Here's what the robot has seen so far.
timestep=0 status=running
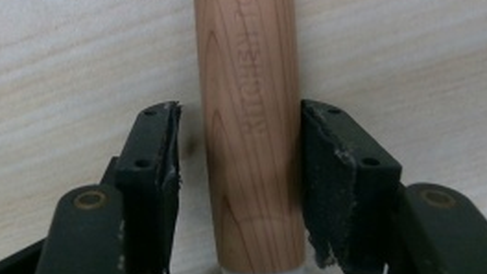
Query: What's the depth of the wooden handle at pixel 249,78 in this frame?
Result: Depth: 3.5 inches.
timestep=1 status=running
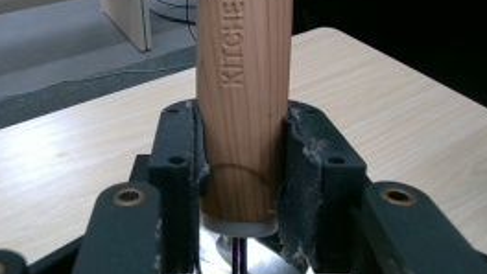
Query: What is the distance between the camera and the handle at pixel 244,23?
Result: Its depth is about 3.6 inches.
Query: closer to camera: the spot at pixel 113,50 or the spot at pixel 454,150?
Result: Should be the spot at pixel 454,150.
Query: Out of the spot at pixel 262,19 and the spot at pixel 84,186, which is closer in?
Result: the spot at pixel 262,19
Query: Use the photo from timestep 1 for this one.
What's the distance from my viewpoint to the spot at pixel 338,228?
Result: Looks like 3.2 inches.
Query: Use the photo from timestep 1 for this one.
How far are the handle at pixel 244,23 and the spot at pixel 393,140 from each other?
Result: It comes to 18.7 inches.
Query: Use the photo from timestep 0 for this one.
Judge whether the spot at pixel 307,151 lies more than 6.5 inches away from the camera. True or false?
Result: false
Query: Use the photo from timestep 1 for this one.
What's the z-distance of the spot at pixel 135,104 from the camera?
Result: Roughly 21.1 inches.
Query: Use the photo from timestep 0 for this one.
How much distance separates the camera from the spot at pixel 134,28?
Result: The camera is 4.5 inches from the spot at pixel 134,28.
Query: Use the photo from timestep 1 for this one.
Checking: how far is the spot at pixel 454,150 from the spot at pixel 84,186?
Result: Straight line: 17.6 inches.
